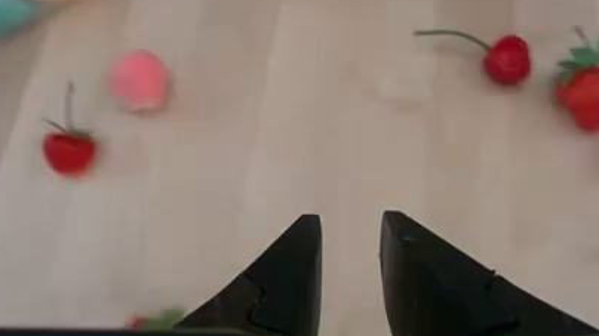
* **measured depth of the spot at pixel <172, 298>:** 24 centimetres
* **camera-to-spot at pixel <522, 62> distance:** 26 centimetres
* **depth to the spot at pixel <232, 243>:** 25 centimetres
